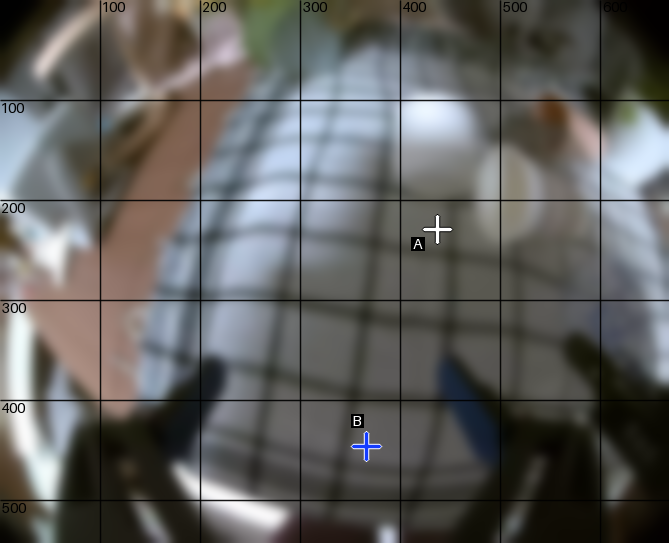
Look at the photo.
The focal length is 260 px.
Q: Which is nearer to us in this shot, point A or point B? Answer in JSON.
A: {"result": "point B"}
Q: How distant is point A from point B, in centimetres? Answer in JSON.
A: {"result_cm": 16.4}
